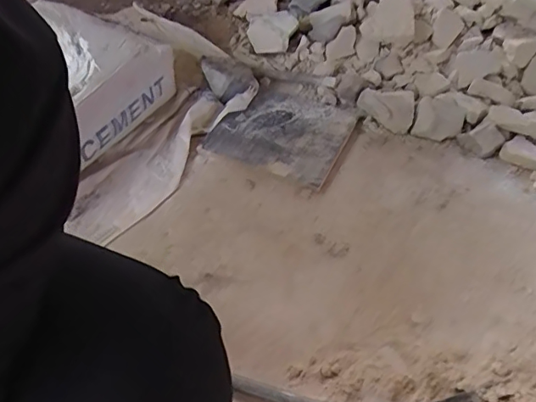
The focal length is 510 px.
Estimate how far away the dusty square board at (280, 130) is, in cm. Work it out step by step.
Edge pixels: (226, 116), (338, 156)
Physical size ≈ 24.5 cm
Apparent size = √((338 - 226)² + (156 - 116)²) = 119 px
Depth = focal length · physical size / apparent size = 510 · 24.5 / 119 = 105.0 cm
